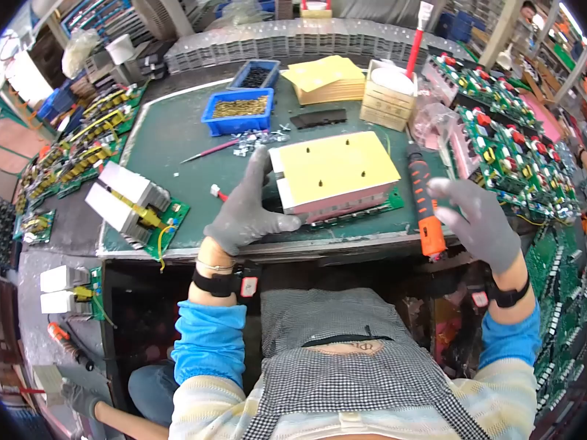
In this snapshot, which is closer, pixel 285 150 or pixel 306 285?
pixel 285 150

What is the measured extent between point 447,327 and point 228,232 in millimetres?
832

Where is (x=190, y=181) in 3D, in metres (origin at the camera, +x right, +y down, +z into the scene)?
(-0.211, -0.079, 0.426)

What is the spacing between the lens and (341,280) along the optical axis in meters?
0.65

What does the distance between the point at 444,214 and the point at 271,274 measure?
47.0 cm

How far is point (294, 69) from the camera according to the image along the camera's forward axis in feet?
1.49

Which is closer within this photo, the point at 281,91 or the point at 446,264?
the point at 281,91

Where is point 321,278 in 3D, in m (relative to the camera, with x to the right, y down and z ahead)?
(0.077, 0.160, 0.594)

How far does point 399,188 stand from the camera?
0.39 m

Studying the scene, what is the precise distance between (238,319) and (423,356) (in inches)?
10.82

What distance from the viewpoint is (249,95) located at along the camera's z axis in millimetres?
457

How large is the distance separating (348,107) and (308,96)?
9.9cm

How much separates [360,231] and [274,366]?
0.25m

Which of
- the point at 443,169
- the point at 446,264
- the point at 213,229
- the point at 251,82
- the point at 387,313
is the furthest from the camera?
the point at 446,264

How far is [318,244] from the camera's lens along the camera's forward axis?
365 millimetres

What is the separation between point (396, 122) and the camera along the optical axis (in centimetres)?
42.2

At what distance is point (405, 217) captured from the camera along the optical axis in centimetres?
37.2

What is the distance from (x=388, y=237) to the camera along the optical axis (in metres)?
0.36

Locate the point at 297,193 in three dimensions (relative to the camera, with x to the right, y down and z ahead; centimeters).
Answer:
(0.6, -3.4, 29.7)

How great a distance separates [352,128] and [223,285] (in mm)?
402

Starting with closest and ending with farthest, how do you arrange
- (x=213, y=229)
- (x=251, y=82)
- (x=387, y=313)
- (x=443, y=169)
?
(x=213, y=229) → (x=443, y=169) → (x=387, y=313) → (x=251, y=82)

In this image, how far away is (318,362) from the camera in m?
0.24
